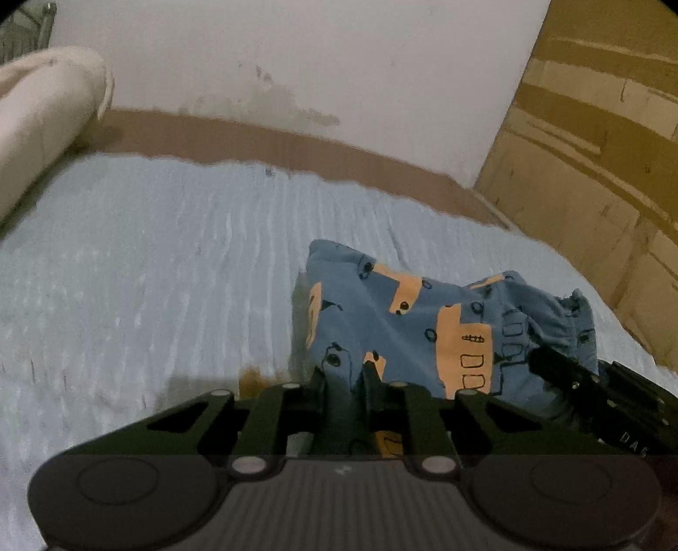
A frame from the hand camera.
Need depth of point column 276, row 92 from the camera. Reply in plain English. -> Approximately 1183 millimeters.
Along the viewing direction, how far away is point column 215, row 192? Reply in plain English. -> Its depth is about 464 millimeters.
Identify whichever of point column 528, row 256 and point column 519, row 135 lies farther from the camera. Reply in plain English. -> Point column 519, row 135 is farther.
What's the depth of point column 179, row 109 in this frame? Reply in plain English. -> Somewhere near 1148 millimeters.
